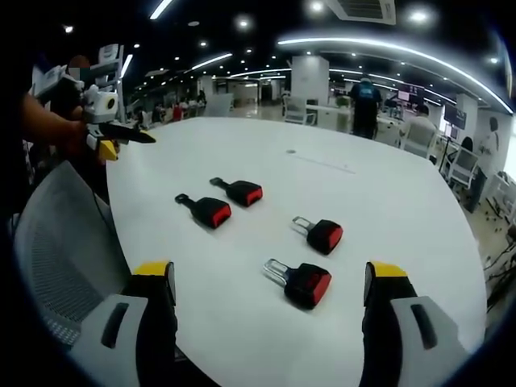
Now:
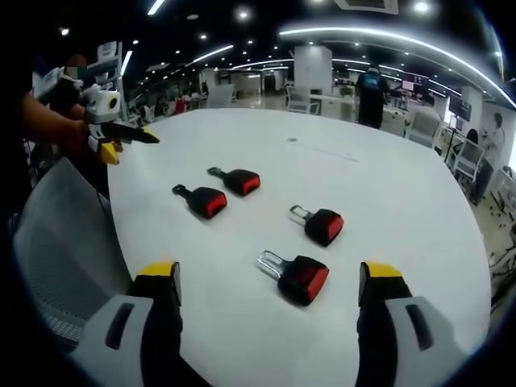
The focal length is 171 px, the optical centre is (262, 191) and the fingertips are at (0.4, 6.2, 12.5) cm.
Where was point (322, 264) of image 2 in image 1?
[325, 271]
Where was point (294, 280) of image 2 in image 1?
[299, 286]
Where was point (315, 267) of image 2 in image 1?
[319, 273]
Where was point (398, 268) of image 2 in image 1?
[403, 268]
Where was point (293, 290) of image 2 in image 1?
[299, 295]
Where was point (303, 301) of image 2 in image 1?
[308, 305]
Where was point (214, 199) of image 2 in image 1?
[219, 210]
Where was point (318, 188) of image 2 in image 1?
[317, 198]
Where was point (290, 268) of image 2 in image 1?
[295, 274]
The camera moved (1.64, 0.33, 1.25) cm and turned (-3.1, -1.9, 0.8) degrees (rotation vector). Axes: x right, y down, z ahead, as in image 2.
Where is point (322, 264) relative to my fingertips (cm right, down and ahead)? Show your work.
Same point in image 1: (325, 271)
Lens distortion: too large to triangulate
Estimated depth ≈ 17.7 cm
Right of the camera ≈ 6.9 cm
Down from the camera ≈ 8.6 cm
From the fingertips = (right, down, depth) - fingertips = (6.9, 8.6, 17.7) - (0.4, 6.2, 12.5) = (6.5, 2.4, 5.2) cm
Would closing now pinch that exact spot? no
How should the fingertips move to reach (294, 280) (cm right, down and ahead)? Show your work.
Same point in image 1: (299, 286)
Lens distortion: too large to triangulate
Estimated depth ≈ 16.6 cm
Right of the camera ≈ 3.5 cm
Down from the camera ≈ 9.7 cm
From the fingertips = (right, down, depth) - fingertips = (3.5, 9.7, 16.6) - (0.4, 6.2, 12.5) = (3.1, 3.5, 4.1) cm
Would closing now pinch that exact spot? no
